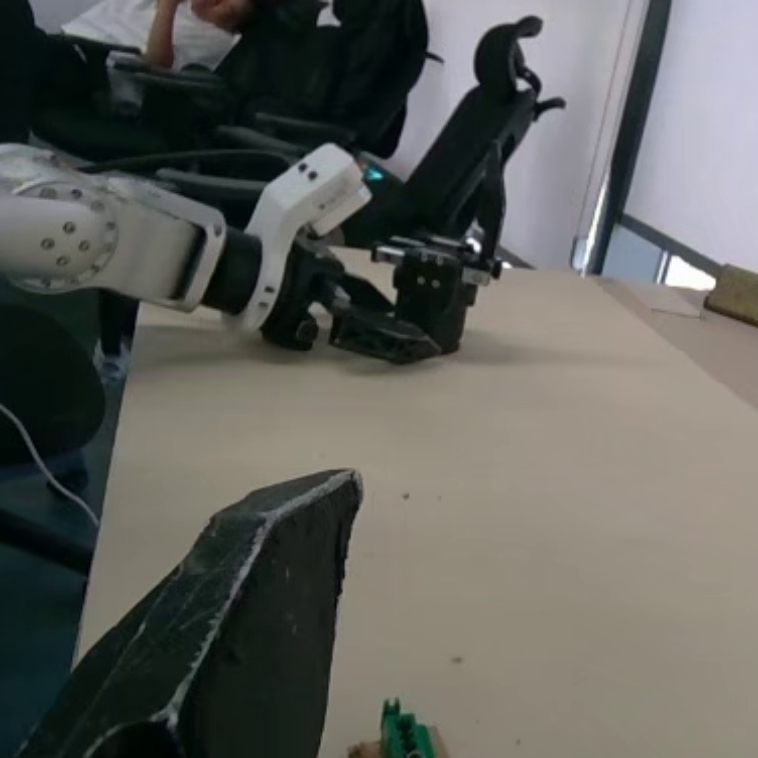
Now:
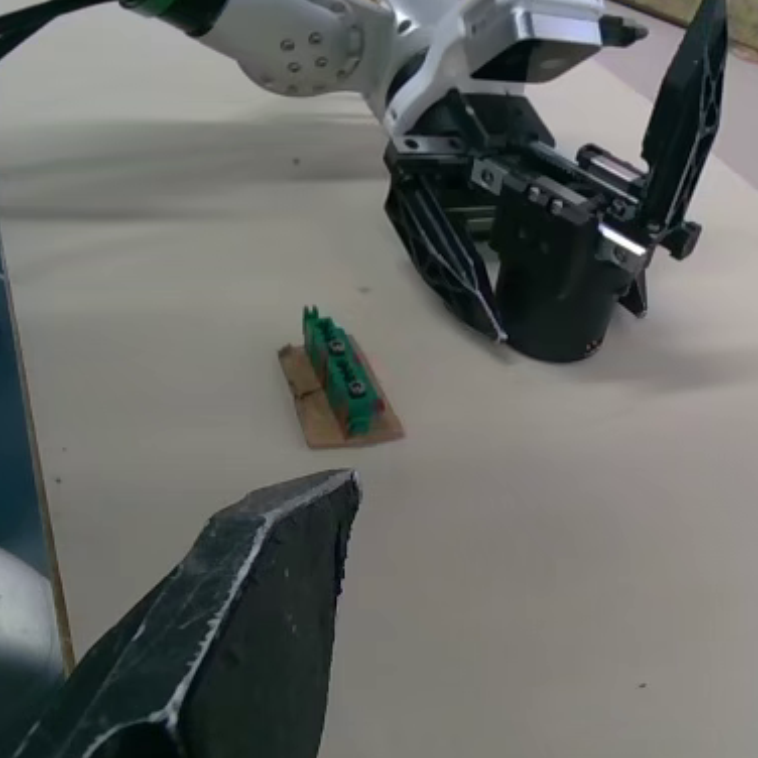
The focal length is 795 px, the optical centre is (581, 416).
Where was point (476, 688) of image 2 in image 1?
out of view
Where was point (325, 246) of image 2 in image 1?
[422, 602]
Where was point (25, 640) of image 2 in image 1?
out of view
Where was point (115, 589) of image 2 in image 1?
out of view
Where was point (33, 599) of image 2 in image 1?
out of view
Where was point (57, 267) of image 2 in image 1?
hidden
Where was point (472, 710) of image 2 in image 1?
out of view
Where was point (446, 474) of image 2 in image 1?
out of view
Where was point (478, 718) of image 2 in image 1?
out of view
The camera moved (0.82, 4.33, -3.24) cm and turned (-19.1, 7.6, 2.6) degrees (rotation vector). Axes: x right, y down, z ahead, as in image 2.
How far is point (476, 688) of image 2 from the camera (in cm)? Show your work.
Same point in image 1: out of view, so can't triangulate
Estimated depth ≈ 19.1 cm
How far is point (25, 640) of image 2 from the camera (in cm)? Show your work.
Same point in image 1: out of view, so can't triangulate
Estimated depth ≈ 37.1 cm
